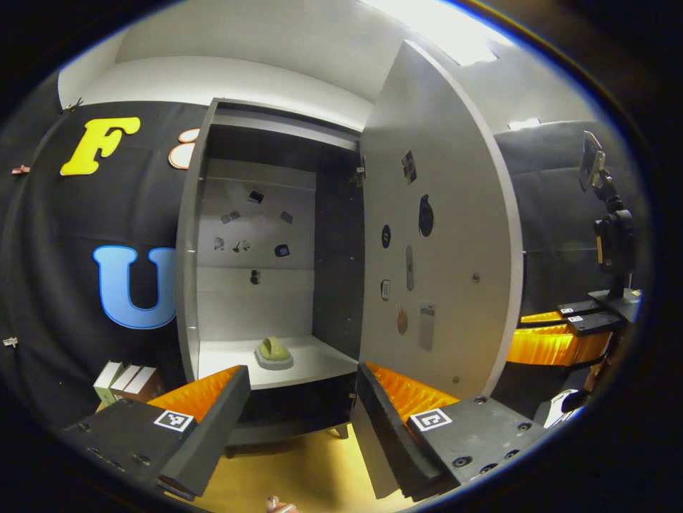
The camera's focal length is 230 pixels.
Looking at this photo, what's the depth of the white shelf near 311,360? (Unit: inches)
19.1 inches

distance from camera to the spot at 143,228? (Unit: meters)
0.534 meters

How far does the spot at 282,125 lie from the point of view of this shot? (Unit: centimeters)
41.7 centimeters

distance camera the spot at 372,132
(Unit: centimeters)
44.8 centimeters

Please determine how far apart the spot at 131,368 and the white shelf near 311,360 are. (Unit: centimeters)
47.8 centimeters

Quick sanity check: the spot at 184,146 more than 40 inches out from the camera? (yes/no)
no

